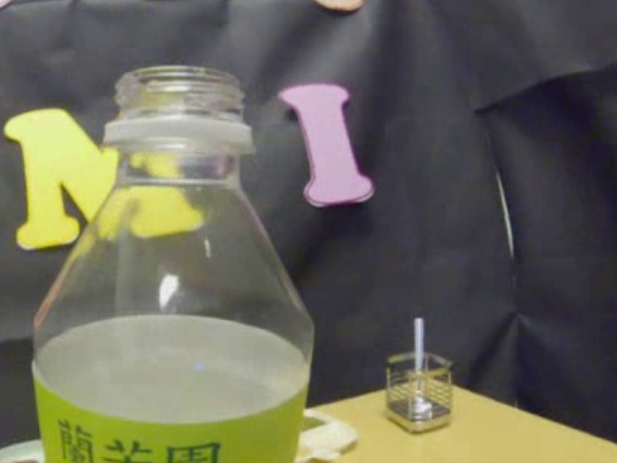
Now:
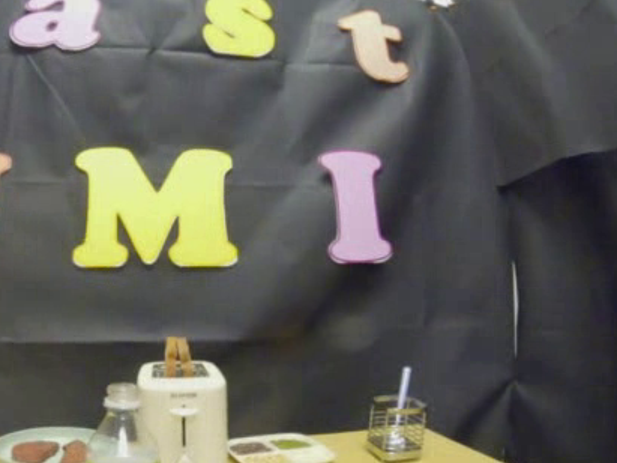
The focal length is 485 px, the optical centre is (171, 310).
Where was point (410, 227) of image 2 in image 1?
[388, 160]
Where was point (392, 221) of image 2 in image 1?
[369, 155]
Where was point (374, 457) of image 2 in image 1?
[399, 428]
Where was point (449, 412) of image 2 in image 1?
[461, 357]
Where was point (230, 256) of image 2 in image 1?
[194, 216]
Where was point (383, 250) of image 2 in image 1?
[364, 187]
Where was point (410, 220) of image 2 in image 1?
[386, 152]
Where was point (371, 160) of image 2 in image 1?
[337, 91]
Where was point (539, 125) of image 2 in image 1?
[516, 45]
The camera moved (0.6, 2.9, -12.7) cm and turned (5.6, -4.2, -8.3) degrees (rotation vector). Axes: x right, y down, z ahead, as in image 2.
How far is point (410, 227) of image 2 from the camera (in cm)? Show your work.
In image 1: (388, 160)
Lens distortion: too large to triangulate
Estimated depth ≈ 102.4 cm
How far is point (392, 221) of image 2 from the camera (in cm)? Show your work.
In image 1: (369, 155)
Lens distortion: too large to triangulate
Estimated depth ≈ 100.6 cm
